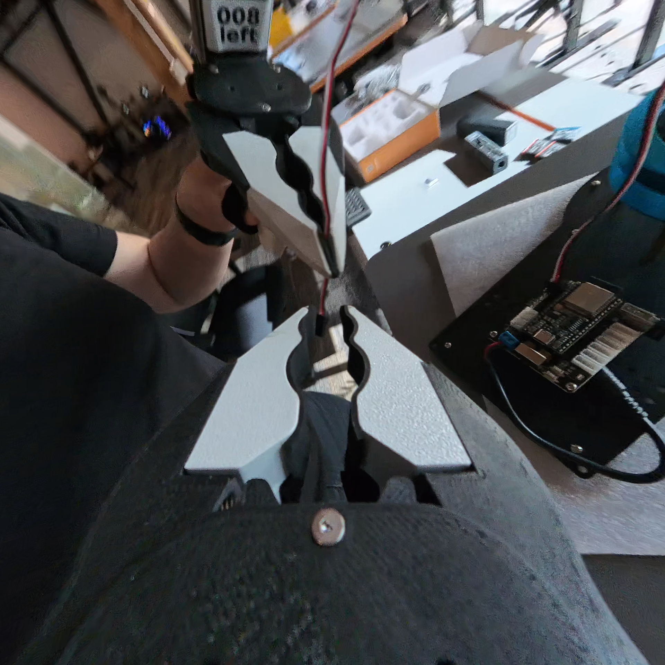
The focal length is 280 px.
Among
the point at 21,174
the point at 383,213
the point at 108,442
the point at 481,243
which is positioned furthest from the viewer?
the point at 21,174

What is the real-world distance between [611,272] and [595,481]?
0.486 ft

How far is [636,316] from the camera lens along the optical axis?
0.163 meters

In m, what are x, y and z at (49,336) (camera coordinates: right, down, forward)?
(-0.212, 0.003, 0.209)

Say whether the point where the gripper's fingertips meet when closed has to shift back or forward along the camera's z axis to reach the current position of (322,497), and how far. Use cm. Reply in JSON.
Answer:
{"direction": "forward", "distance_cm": 8.2}

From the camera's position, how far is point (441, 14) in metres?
3.027

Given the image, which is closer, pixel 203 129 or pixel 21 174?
pixel 203 129

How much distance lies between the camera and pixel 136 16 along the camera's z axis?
2018 mm

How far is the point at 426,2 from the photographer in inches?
136.13

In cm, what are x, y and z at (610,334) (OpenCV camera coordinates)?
(17.0, 0.1, 17.1)

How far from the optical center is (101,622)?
40 millimetres

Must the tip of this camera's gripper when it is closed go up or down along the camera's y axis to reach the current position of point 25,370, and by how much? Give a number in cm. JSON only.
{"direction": "down", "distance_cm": 3.9}

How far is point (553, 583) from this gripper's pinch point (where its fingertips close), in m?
0.126

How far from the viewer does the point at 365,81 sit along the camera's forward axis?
1.331 meters

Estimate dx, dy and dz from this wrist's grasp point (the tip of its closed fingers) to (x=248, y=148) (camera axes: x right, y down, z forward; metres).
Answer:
(-0.047, -0.092, 0.007)

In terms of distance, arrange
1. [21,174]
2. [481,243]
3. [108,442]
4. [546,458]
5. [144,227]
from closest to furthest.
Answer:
[546,458]
[108,442]
[481,243]
[21,174]
[144,227]

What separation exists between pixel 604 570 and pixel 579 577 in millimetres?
170

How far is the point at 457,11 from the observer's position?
9.503 feet

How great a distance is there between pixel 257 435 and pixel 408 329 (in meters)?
0.224

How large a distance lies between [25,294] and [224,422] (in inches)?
9.86

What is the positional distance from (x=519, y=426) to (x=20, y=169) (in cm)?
379.9

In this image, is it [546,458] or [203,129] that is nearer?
[203,129]

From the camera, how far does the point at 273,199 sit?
0.150 m

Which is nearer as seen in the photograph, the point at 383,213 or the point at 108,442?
the point at 108,442

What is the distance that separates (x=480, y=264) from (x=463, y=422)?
0.235 metres

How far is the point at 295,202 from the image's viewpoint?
15.2cm

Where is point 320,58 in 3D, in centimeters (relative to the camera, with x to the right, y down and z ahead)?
(-8.1, -179.8, 183.0)
